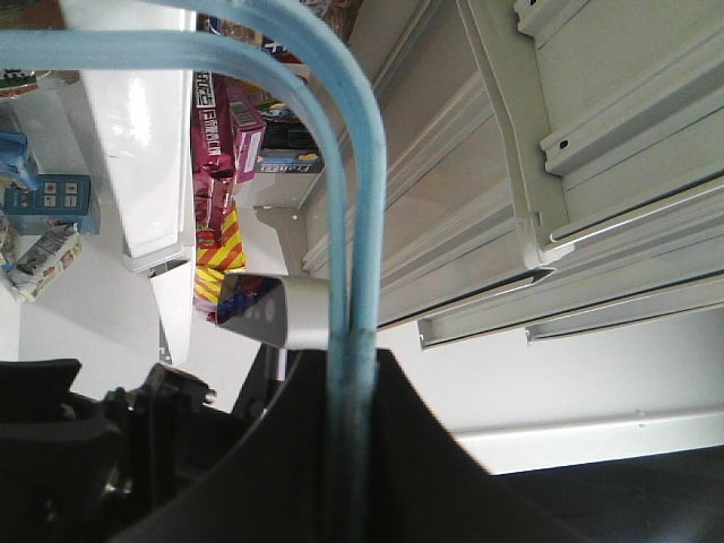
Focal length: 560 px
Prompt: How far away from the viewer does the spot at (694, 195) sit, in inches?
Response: 12.5 inches.

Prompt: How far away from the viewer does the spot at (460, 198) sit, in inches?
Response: 22.5 inches.

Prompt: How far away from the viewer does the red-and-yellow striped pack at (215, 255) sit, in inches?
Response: 24.0 inches.

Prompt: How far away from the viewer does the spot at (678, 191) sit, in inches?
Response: 13.1 inches.

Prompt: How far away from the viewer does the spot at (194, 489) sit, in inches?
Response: 2.7 inches.

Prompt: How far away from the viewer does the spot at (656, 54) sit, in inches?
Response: 13.5 inches.

